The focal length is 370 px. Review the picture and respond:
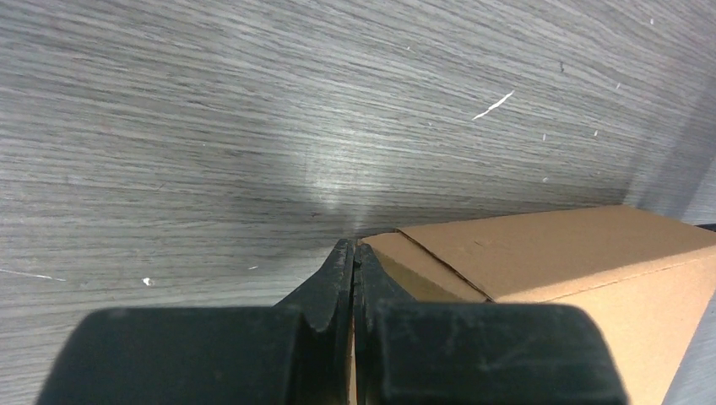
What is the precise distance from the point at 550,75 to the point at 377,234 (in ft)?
0.38

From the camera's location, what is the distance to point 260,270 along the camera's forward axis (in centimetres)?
14.4

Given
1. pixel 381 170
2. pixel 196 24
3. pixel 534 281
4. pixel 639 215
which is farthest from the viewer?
pixel 639 215

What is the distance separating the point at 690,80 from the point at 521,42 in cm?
15.3

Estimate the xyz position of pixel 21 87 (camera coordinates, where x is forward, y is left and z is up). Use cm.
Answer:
(9.6, 8.9, 3.1)

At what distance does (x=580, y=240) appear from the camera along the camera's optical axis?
17.1 cm

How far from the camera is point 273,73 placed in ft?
0.40

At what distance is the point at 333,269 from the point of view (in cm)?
10.8

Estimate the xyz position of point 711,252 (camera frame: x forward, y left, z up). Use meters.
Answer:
(0.182, -0.178, -0.024)

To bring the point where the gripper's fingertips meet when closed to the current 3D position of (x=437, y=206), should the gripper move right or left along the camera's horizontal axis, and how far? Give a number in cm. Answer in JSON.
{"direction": "right", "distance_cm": 4.0}

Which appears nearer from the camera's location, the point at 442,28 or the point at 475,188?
the point at 442,28

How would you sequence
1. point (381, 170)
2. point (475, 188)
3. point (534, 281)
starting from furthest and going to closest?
point (475, 188) > point (381, 170) > point (534, 281)

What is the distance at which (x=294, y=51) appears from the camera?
122 mm

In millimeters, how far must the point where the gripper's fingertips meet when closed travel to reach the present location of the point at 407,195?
36

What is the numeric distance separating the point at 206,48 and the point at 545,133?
16.3 cm

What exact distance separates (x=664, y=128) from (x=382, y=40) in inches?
8.48

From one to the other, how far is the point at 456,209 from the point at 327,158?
7.4 cm

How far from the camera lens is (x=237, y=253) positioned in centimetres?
13.8

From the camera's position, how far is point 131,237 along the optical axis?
0.12 metres

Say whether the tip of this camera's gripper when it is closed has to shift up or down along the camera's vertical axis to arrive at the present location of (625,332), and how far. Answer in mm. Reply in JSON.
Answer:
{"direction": "down", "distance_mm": 40}

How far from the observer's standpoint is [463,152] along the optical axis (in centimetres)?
16.8

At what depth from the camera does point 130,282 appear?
0.12 m

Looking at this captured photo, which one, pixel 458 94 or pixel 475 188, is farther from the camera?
pixel 475 188

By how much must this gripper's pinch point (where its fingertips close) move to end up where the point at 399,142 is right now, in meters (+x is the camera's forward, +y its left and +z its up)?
(0.002, -0.020, 0.044)

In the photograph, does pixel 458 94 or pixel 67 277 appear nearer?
pixel 67 277

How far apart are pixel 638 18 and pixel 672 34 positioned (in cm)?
3.6

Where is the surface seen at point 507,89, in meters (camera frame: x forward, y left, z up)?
(0.167, -0.069, 0.053)
